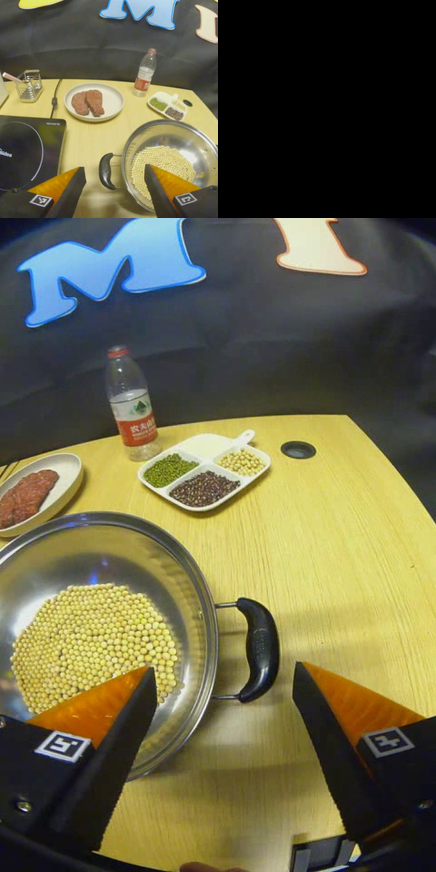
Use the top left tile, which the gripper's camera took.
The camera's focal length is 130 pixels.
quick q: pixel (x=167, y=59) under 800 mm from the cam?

yes

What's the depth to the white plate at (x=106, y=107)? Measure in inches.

The camera is 17.1 in from the white plate at (x=106, y=107).

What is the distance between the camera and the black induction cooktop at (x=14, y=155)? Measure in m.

Roughly 0.198 m from the viewpoint.

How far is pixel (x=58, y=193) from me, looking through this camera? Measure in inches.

The depth is 3.1 in.

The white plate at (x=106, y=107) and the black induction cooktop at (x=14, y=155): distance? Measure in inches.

roughly 13.0 in

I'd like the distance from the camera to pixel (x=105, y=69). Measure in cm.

57.8 cm from the camera.

